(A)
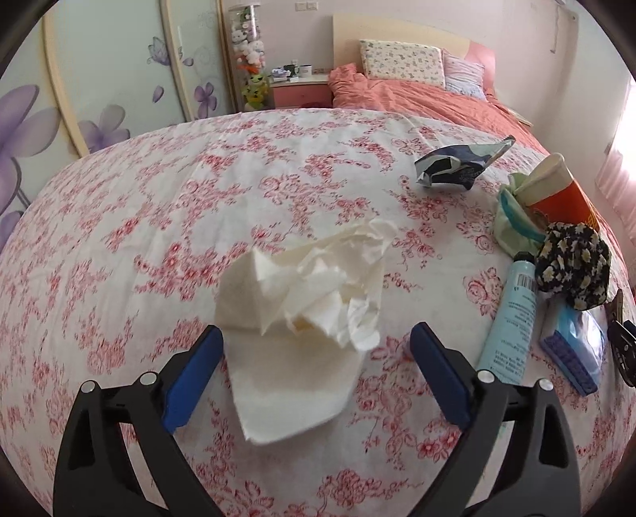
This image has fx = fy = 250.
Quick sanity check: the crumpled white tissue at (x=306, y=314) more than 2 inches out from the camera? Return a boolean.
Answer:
True
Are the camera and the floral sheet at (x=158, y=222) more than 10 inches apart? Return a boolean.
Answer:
False
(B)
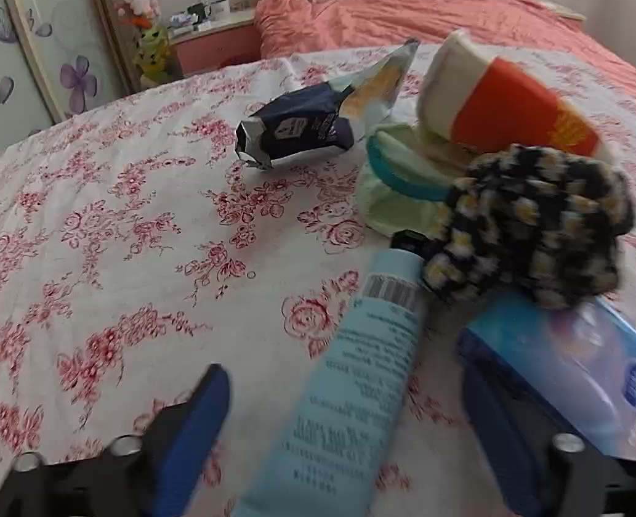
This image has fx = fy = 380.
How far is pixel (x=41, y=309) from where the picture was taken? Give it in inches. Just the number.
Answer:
6.5
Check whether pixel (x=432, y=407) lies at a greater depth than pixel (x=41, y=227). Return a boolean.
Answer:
False
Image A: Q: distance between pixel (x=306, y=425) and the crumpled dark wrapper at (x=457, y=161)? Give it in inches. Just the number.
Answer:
6.9
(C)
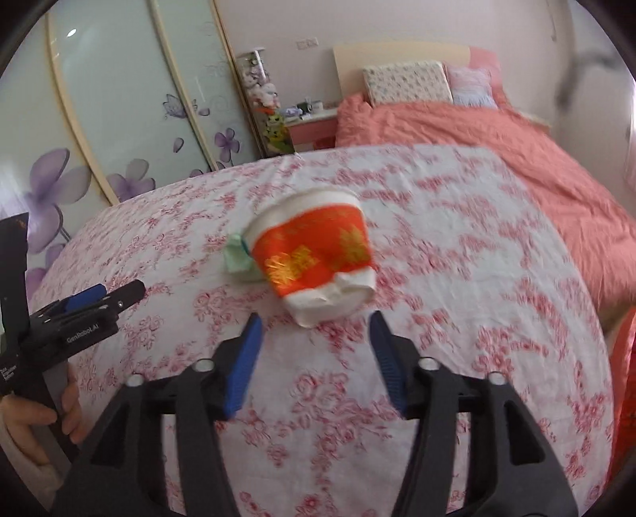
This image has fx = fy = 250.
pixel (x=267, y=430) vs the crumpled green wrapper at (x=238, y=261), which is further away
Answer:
crumpled green wrapper at (x=238, y=261)
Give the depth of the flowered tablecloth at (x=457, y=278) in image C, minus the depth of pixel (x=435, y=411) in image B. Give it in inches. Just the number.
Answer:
1.7
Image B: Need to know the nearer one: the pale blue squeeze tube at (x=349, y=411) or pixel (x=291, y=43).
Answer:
pale blue squeeze tube at (x=349, y=411)
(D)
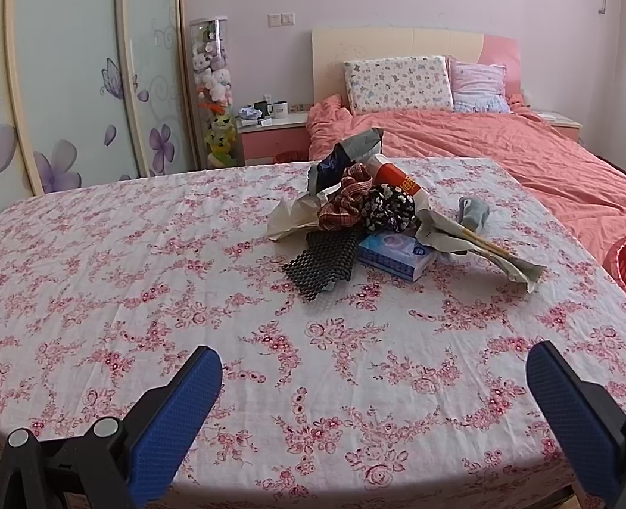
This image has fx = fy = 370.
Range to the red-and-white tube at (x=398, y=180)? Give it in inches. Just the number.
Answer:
16.7
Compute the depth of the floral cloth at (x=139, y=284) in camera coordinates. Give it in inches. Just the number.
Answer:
15.6
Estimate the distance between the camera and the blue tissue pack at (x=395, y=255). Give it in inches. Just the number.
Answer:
14.5
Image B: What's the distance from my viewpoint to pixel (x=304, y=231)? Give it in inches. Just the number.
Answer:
6.9
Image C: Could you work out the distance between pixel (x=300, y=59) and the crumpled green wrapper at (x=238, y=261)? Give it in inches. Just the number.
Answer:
86.4
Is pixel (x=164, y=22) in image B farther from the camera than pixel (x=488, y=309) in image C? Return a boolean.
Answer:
True
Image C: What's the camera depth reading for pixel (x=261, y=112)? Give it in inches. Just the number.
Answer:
72.3
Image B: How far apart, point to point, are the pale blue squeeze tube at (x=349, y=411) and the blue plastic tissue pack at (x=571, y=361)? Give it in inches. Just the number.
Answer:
2.8
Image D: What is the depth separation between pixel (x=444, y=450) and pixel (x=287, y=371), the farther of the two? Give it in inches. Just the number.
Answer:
2.9
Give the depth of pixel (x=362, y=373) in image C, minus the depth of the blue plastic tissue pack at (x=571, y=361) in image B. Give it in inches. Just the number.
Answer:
1.3
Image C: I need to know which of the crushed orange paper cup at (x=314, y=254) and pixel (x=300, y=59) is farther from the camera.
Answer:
pixel (x=300, y=59)
